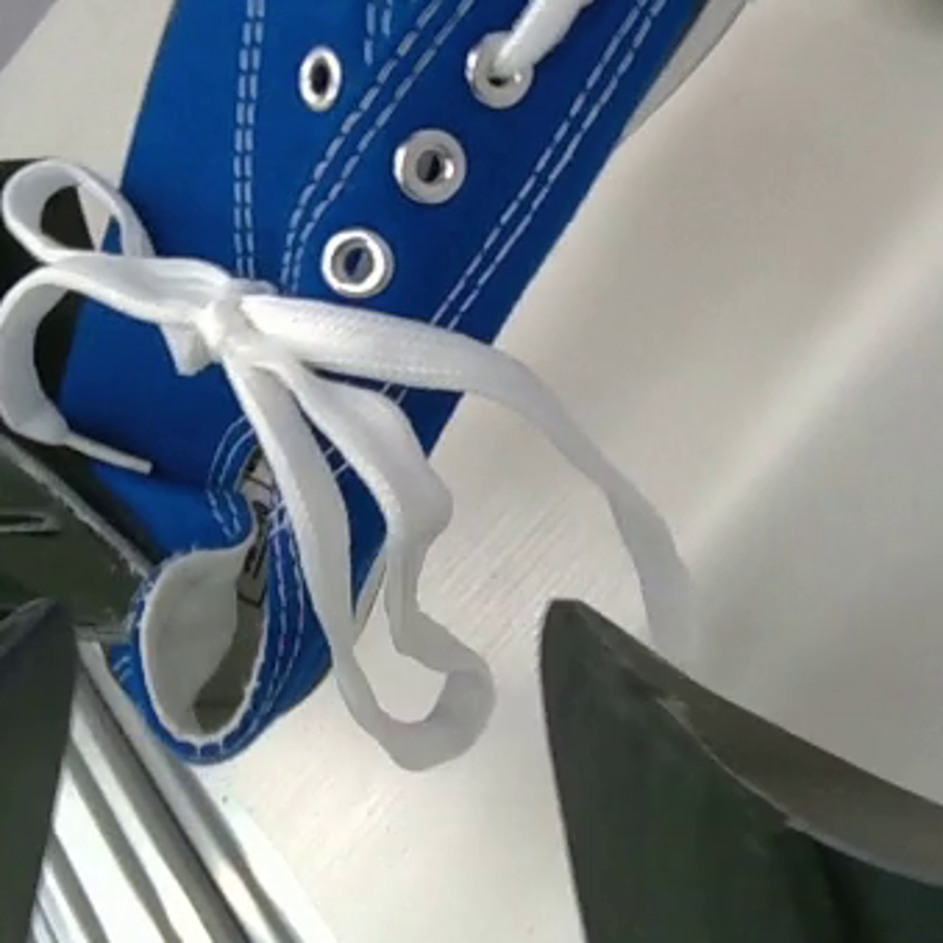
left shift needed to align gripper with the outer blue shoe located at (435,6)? no
